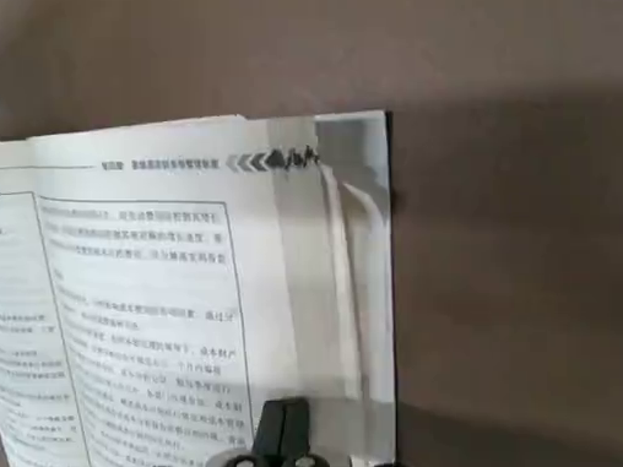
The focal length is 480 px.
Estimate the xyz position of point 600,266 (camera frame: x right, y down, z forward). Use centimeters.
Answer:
(6.5, 0.8, 10.6)

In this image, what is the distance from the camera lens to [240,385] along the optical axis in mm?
165

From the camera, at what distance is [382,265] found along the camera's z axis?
135mm

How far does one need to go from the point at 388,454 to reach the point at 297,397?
0.035 m

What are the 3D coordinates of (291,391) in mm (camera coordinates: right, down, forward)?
(-7, 53, 155)

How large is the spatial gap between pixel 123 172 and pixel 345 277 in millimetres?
90

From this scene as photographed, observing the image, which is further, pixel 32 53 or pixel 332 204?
pixel 32 53

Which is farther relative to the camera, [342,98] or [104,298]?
[104,298]

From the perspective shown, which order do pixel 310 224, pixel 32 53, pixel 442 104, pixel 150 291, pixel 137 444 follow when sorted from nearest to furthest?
pixel 442 104, pixel 310 224, pixel 150 291, pixel 137 444, pixel 32 53

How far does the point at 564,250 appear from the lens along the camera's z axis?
0.360ft

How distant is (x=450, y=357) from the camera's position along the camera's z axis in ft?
0.437

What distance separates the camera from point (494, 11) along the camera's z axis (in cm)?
10.9

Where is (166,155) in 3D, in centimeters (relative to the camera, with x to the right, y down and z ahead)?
(-4.8, -2.6, 16.0)

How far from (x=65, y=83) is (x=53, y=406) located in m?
0.164

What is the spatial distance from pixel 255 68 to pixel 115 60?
0.240 ft

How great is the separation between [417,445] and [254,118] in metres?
0.118

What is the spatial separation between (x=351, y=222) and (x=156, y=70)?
10.3 cm

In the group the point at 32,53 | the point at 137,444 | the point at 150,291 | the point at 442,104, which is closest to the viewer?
the point at 442,104

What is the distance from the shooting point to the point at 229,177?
0.496ft

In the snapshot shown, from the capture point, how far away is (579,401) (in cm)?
11.4

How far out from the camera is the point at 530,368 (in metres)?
0.120

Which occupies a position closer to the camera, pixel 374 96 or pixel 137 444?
pixel 374 96

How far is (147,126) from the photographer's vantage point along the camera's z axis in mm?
164
